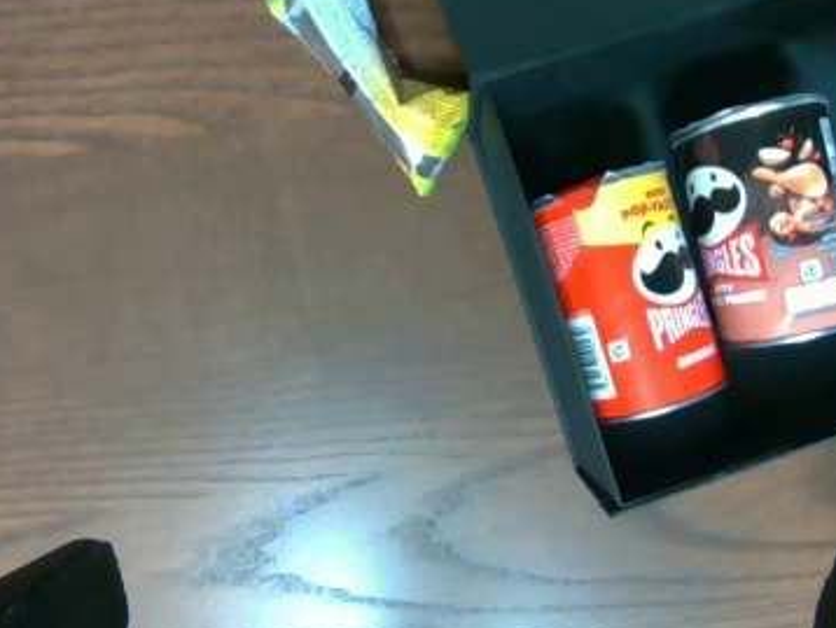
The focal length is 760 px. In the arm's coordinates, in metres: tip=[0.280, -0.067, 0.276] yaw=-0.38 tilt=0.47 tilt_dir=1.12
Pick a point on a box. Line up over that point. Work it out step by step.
Box: at (650, 10)
Where the gripper would land: (442, 389)
Offset right in the image ~ 0.083 m
Offset up in the image ~ 0.162 m
Image right, in the arm's axes = (cos(yaw), sin(yaw)) = (cos(-0.38), sin(-0.38)) = (0.929, -0.371)
Image up, in the arm's axes = (-sin(yaw), cos(yaw)) = (0.371, 0.929)
Move = offset right * image right + offset up * image up = 0.083 * (0.929, -0.371) + 0.162 * (0.371, 0.929) = (0.137, 0.120) m
Target = tip + move = (0.280, -0.067) + (0.137, 0.120) = (0.417, 0.053) m
Length of the move = sqrt(0.137**2 + 0.120**2) = 0.182 m
Already lined up (within 0.02 m)? 0.182 >= 0.02, so no
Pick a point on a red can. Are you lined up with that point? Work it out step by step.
Red can: at (629, 288)
Where the gripper would land: (442, 389)
Offset right in the image ~ 0.075 m
Offset up in the image ~ 0.048 m
Image right, in the arm's axes = (cos(yaw), sin(yaw)) = (cos(-0.38), sin(-0.38)) = (0.929, -0.371)
Image up, in the arm's axes = (-sin(yaw), cos(yaw)) = (0.371, 0.929)
Move = offset right * image right + offset up * image up = 0.075 * (0.929, -0.371) + 0.048 * (0.371, 0.929) = (0.087, 0.017) m
Target = tip + move = (0.280, -0.067) + (0.087, 0.017) = (0.367, -0.050) m
Length of the move = sqrt(0.087**2 + 0.017**2) = 0.089 m
Lined up (within 0.02 m)? 0.089 >= 0.02, so no
